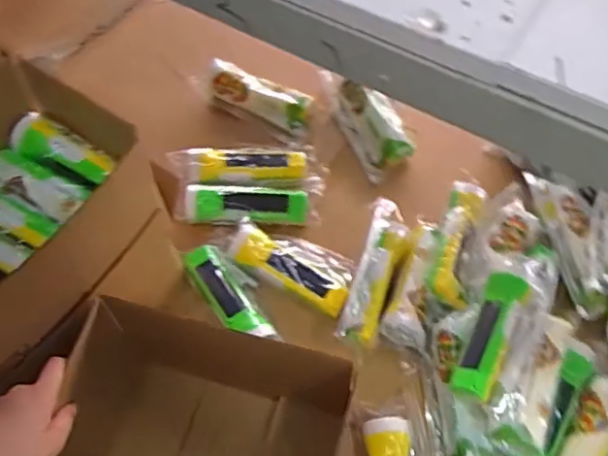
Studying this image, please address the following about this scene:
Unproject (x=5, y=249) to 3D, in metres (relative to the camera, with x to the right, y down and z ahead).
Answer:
(-0.295, 0.022, 0.616)

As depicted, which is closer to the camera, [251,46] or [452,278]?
[452,278]

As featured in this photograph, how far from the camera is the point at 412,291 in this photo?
0.768m

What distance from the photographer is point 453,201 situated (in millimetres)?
829

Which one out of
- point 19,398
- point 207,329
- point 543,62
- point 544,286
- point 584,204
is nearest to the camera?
point 543,62

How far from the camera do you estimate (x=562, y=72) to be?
339mm

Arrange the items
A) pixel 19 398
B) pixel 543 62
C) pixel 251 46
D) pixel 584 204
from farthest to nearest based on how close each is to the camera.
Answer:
pixel 251 46 > pixel 584 204 > pixel 19 398 > pixel 543 62

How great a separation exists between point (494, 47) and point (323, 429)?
508 mm

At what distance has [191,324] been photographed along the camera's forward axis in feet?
1.993

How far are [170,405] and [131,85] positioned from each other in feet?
1.781

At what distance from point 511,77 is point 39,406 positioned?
0.457 metres

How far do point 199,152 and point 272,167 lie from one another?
0.107 m

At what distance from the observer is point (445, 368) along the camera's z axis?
74.8 centimetres

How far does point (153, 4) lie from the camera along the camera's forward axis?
1.053 metres

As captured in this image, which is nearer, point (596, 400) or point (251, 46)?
point (596, 400)

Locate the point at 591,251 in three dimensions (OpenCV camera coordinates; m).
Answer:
(0.362, 0.030, 0.788)

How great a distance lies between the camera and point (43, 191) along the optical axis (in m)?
0.636

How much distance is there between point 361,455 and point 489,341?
200 mm

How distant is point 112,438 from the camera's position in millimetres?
716

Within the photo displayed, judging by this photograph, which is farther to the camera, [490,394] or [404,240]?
[404,240]

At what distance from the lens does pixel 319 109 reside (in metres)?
1.007

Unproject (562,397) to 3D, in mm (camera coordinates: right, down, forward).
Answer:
(308, 201, 744)

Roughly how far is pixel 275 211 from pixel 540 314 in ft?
1.184
